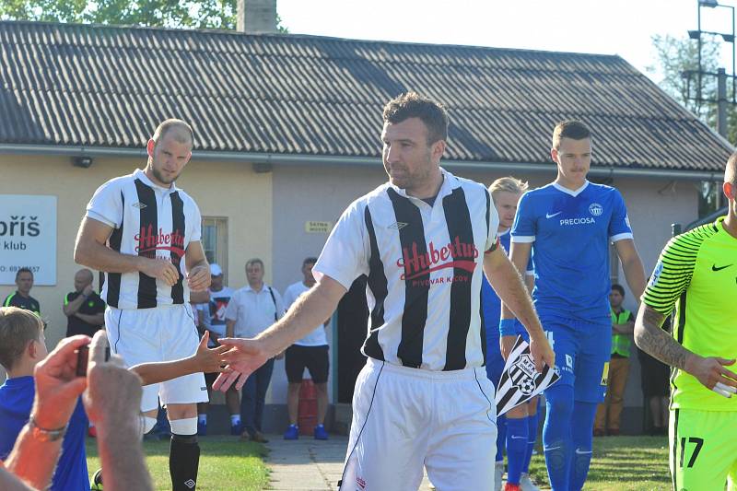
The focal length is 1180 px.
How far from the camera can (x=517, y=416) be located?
9156 millimetres

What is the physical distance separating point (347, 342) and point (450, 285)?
1373 cm

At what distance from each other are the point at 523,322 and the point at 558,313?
6.22 ft

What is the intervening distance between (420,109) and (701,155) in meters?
16.0

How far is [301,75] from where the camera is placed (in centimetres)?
2114

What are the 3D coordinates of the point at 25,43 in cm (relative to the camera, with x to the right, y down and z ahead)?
(-583, -343, 2012)

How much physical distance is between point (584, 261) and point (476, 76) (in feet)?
48.4

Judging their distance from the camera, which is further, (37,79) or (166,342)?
(37,79)

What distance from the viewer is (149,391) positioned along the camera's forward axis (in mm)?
7746

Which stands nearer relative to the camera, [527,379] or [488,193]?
[488,193]

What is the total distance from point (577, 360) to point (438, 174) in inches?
112

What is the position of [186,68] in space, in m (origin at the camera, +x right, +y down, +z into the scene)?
(-3.17, -3.08, 20.62)

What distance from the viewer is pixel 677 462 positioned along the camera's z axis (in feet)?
17.7

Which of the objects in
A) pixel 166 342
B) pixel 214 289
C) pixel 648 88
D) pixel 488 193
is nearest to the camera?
pixel 488 193

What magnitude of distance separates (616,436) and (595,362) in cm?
1071

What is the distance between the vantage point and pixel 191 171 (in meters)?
18.2

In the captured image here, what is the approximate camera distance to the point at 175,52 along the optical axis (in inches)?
834

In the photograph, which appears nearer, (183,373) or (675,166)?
(183,373)

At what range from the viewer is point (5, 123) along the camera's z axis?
17297 mm

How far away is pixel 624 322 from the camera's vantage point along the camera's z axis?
18.5 m

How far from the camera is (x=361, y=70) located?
22.0 meters

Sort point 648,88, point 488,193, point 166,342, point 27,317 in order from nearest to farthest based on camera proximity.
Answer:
point 27,317 → point 488,193 → point 166,342 → point 648,88

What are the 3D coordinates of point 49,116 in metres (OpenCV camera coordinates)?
(-4.80, -1.94, 17.83)
